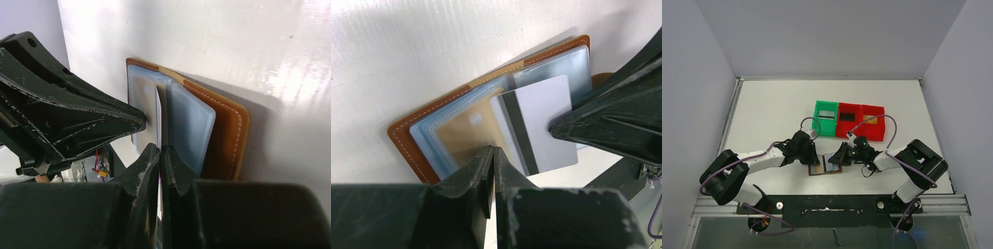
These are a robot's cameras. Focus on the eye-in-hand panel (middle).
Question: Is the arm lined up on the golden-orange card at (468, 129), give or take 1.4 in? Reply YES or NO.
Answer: YES.

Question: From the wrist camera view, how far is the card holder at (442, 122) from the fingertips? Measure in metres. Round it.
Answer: Around 0.04 m to the card holder at (442, 122).

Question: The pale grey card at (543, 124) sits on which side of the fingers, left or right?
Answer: From what I can see, right.

